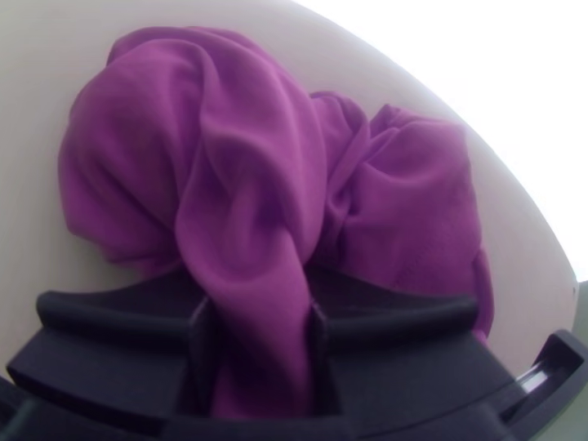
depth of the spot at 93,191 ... 0.08 m
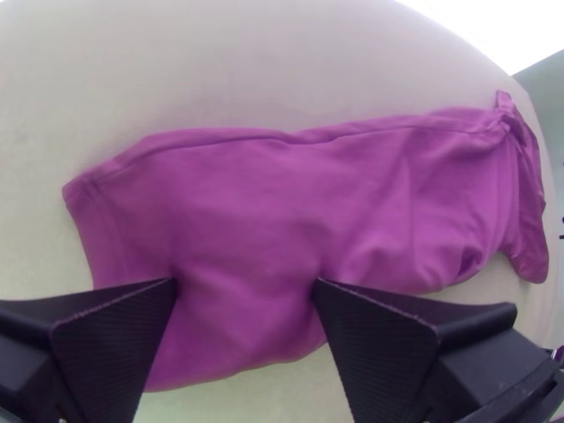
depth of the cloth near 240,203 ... 0.12 m
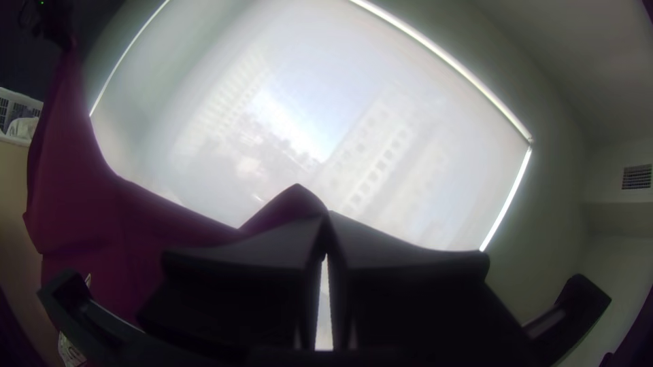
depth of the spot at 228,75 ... 0.78 m
